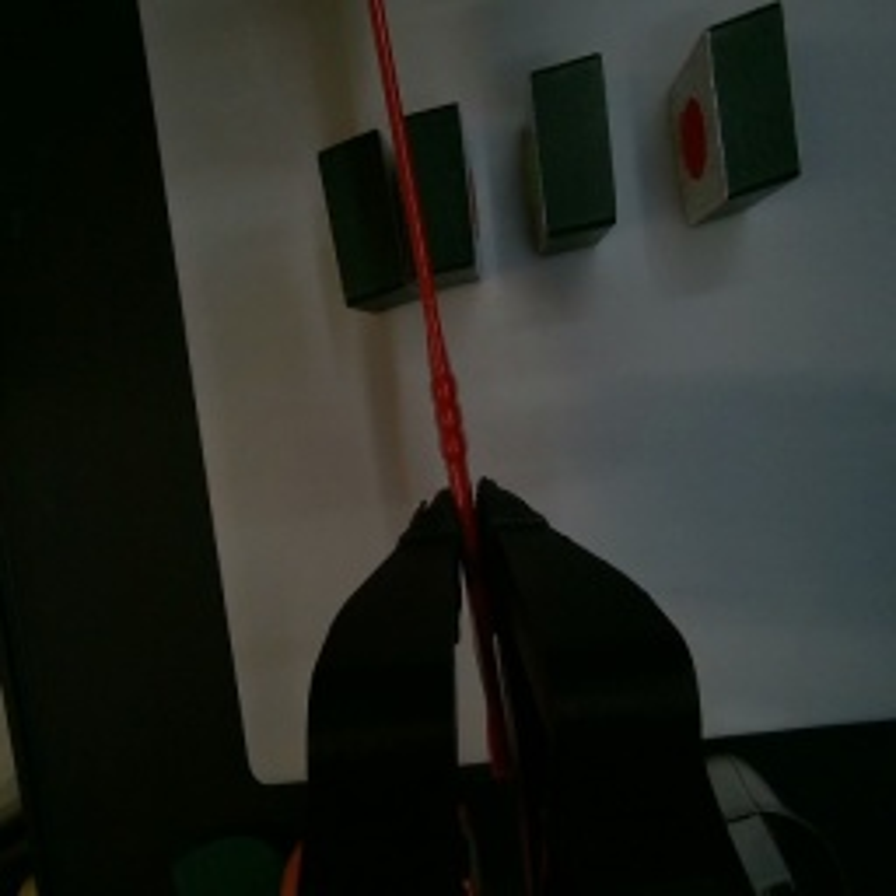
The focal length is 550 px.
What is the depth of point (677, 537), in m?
0.189
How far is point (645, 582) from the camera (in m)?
0.192
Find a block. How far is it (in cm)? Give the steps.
Location: (733, 99)
Endpoints: (674, 120), (793, 107)
Size in the image = sqrt((793 - 674)^2 + (120 - 107)^2) = 120 px
Actual size ≈ 3.4 cm
Depth = focal length * actual size / size in the image = 550 * 3.4 / 120 = 15.6 cm
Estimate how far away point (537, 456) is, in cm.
19.1
